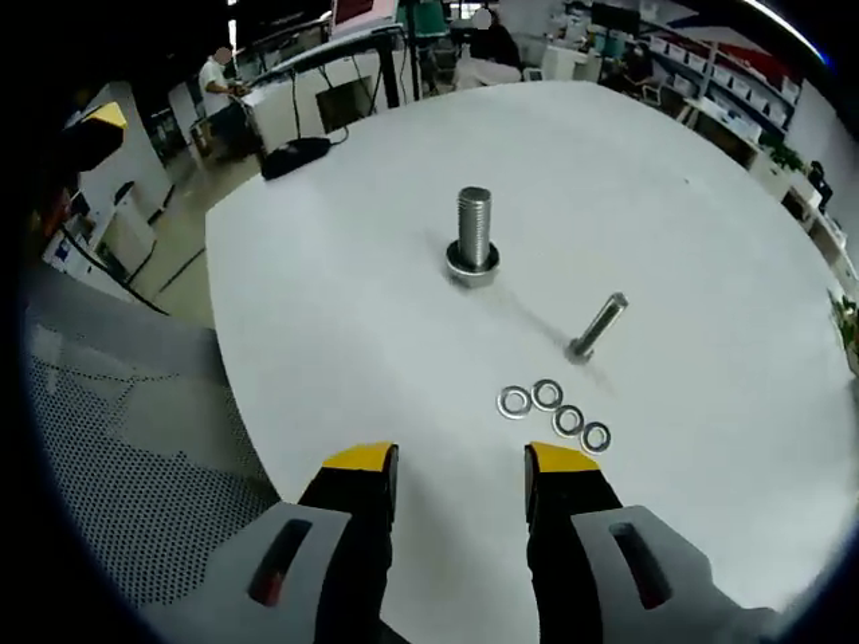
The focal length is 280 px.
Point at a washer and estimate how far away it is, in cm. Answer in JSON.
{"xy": [512, 392], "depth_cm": 15.6}
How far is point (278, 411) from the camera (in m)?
0.15
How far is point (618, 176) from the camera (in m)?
0.28
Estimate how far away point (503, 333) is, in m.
0.18
